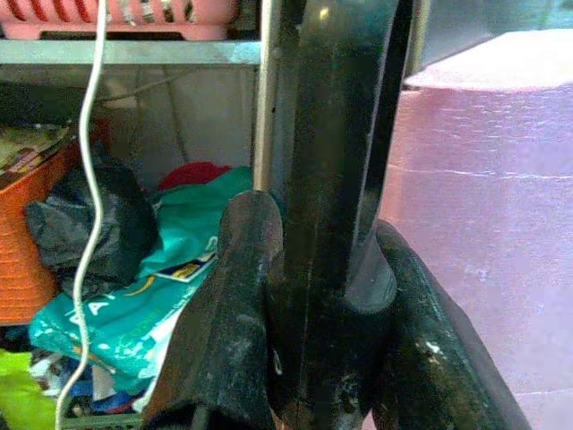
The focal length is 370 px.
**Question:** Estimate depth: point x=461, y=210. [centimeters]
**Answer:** 20.3 cm

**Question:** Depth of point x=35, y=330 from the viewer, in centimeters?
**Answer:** 47.7 cm

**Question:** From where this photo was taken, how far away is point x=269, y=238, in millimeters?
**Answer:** 74 mm

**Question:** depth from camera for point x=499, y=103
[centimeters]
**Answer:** 17.4 cm

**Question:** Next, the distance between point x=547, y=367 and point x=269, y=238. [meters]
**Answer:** 0.310 m

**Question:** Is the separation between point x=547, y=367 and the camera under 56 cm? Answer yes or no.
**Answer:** yes

